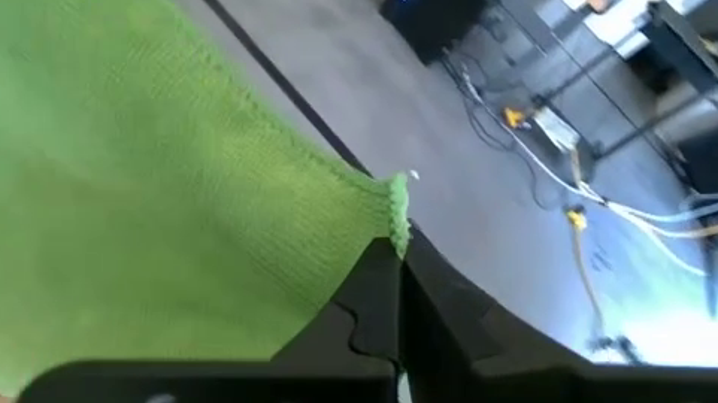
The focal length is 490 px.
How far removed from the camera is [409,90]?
2.667m

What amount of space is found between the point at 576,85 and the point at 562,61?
2.041 ft

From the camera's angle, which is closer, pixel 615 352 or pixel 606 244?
pixel 615 352

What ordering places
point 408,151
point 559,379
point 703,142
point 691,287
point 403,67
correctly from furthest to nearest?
point 703,142
point 691,287
point 403,67
point 408,151
point 559,379

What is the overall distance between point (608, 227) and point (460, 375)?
3.523 m

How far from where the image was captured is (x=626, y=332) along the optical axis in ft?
8.746

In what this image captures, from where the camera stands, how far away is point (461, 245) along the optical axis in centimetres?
222.3

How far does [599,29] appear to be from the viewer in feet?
11.180

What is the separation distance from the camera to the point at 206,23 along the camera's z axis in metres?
1.998

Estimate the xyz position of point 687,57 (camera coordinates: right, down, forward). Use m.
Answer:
(1.792, -0.788, 2.676)

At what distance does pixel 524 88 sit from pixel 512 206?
3.530 feet

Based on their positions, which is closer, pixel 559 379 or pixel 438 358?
pixel 559 379

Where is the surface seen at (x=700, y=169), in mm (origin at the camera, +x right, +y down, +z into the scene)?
(2991, -284, 4329)

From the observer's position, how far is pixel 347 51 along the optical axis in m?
2.492

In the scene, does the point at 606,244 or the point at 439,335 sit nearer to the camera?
the point at 439,335

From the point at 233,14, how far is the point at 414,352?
7.495 ft

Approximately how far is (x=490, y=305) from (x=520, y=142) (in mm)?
3217

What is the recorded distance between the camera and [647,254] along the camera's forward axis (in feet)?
10.934

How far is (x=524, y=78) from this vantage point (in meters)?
3.219

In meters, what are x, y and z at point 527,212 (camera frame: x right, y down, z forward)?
(0.926, 0.059, 2.713)

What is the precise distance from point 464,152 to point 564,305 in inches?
36.15

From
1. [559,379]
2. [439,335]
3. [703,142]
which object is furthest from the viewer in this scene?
[703,142]

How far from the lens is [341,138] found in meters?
2.111
